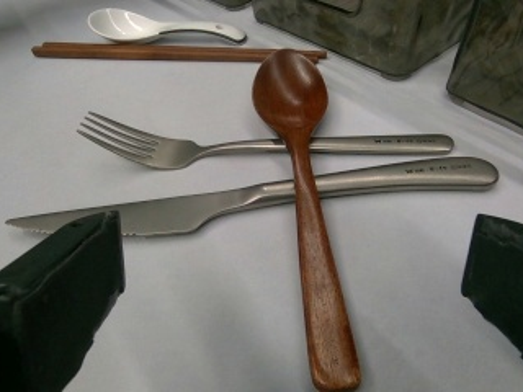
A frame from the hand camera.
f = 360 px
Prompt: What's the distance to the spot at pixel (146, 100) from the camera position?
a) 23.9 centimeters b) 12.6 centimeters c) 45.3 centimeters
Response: a

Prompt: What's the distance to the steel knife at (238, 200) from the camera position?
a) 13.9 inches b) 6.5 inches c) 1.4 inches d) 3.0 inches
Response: b

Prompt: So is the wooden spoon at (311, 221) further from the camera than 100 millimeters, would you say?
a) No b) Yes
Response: b

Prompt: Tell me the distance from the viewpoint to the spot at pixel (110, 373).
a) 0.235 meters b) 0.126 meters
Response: b

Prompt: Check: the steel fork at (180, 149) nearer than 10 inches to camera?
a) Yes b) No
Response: a

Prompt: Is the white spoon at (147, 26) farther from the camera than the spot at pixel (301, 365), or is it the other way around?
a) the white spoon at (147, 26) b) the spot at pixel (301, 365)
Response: a

